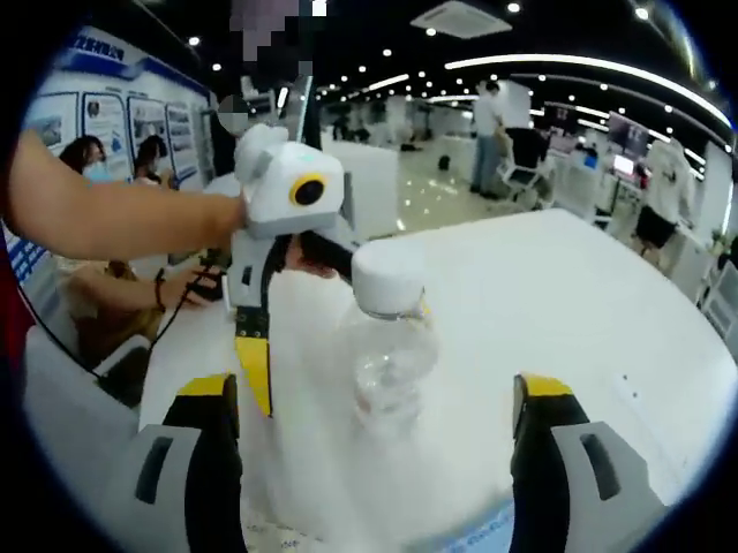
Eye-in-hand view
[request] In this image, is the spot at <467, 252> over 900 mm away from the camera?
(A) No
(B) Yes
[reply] A
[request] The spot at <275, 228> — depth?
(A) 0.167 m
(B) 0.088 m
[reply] A
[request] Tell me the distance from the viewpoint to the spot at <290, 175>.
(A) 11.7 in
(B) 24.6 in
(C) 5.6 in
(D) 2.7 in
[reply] C
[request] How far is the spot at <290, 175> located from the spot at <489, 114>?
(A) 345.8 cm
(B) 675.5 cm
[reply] A
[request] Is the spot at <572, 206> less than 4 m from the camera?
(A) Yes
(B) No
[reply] A
